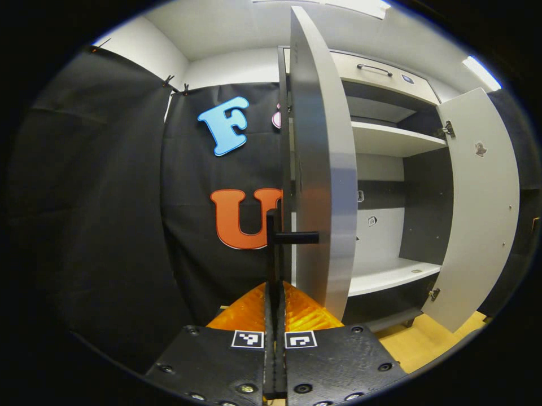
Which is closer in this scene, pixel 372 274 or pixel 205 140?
pixel 372 274

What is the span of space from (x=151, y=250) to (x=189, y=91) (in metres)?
0.92

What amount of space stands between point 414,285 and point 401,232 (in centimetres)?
25.0

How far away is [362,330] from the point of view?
53 millimetres

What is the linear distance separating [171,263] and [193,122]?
30.10 inches

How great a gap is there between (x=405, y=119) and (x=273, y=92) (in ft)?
2.06

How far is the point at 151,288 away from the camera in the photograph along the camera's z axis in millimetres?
571

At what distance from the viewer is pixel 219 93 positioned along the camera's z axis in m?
0.74

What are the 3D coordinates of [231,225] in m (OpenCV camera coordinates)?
(-0.163, 0.104, 0.730)

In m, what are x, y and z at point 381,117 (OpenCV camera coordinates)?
(0.406, -0.366, 0.511)

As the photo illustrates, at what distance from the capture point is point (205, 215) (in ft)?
2.40

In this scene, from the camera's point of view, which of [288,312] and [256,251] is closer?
[288,312]

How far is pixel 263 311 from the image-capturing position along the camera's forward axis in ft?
0.29

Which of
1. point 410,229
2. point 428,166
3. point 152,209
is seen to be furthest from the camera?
point 152,209

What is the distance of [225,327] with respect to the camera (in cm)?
7.0

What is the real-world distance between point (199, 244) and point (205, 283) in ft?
0.73

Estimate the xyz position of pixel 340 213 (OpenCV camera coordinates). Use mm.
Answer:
(41, 7, 100)

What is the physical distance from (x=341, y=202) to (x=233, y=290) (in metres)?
0.82

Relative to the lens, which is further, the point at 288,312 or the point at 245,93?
the point at 245,93

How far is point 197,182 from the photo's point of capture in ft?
2.40

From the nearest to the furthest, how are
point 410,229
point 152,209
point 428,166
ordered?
point 428,166
point 410,229
point 152,209

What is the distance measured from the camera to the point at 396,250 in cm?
57.8

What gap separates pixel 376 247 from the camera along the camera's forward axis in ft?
1.89
